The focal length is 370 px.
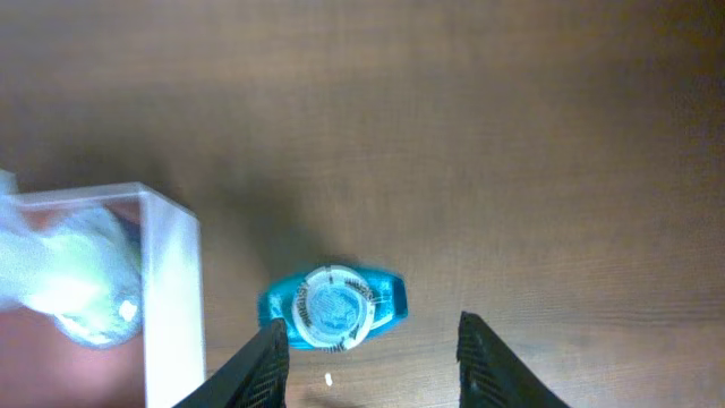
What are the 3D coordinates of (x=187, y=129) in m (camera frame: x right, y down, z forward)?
(-0.157, -0.067, 0.334)

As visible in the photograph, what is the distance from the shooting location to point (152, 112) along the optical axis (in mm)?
336

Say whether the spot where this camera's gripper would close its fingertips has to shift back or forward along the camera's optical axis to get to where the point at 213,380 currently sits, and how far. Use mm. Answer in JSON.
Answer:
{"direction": "back", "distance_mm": 31}

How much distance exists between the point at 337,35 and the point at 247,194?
18.3 centimetres

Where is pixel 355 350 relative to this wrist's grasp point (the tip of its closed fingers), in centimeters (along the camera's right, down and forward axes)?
(-0.3, 8.5, 20.4)

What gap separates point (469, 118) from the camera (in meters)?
0.36

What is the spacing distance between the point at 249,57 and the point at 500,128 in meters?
0.25

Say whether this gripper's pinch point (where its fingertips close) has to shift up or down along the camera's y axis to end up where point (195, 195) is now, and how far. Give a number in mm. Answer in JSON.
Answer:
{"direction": "up", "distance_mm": 41}

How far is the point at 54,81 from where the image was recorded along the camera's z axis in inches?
13.27

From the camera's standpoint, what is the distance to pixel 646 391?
1.003 feet

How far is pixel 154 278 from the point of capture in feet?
0.73

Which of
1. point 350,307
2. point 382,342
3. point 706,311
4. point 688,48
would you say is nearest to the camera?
point 350,307

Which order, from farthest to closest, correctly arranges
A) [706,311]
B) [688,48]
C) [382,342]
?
[688,48] → [706,311] → [382,342]

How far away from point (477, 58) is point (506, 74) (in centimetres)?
3.4

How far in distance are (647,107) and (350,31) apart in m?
0.31

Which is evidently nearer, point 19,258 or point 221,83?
point 19,258

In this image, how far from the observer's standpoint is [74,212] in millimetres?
213

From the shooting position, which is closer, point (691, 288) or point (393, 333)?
point (393, 333)

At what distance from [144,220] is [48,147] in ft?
0.61

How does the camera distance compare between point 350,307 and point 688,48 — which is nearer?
point 350,307

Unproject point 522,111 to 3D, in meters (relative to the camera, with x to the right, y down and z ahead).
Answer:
(0.161, -0.090, 0.362)

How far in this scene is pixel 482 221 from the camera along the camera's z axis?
332 millimetres

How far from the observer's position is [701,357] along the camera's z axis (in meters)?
0.32

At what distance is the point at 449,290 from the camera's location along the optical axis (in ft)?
1.03

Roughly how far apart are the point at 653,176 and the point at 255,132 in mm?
384

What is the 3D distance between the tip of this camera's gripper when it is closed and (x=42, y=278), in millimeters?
153

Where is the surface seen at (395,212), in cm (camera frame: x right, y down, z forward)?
(3.2, 0.8, 32.8)
